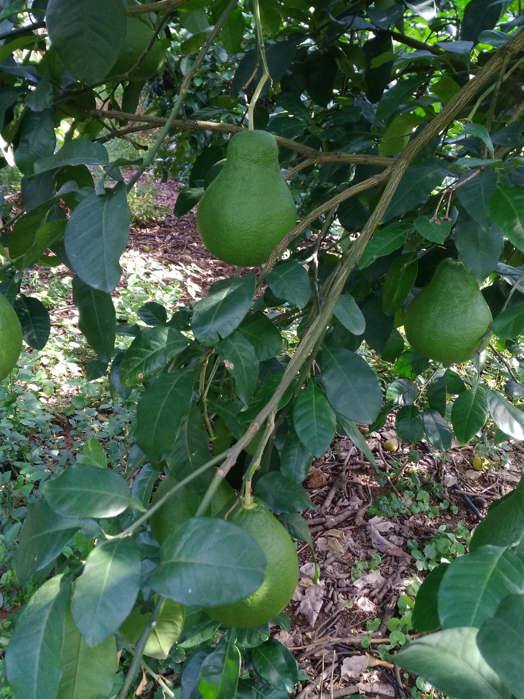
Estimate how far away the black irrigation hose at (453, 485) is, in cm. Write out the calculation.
Edge pixels: (422, 442), (482, 519)
Physical size ≈ 44.7 cm
Apparent size = √((482 − 422)² + (519 − 442)²) = 98 px
Focal length ≈ 480 px
Depth = focal length × physical size ÷ apparent size = 480 × 44.7 ÷ 98 = 218.9 cm
